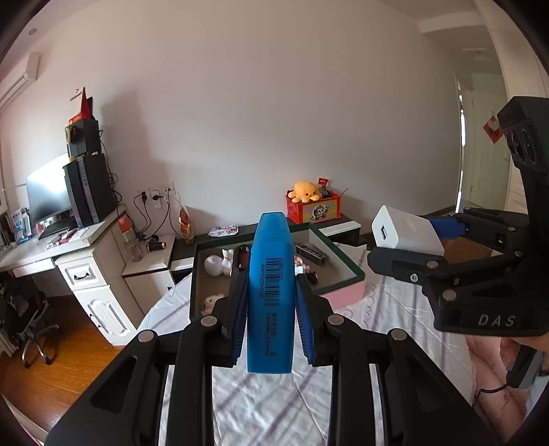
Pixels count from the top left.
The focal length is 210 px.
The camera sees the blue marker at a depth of 4.1 inches.
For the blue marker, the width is 0.9 inches.
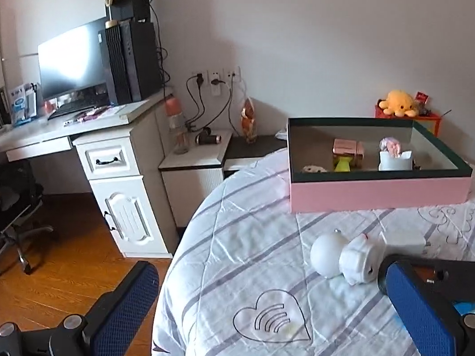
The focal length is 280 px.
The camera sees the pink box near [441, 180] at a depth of 13.3 inches.
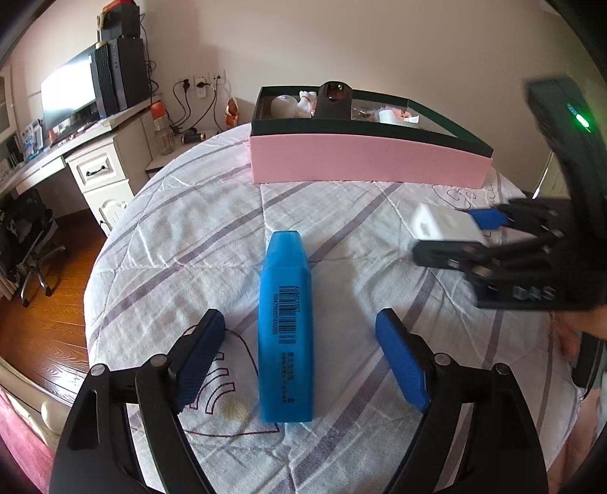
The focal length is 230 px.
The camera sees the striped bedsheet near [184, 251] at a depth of 5.5 inches.
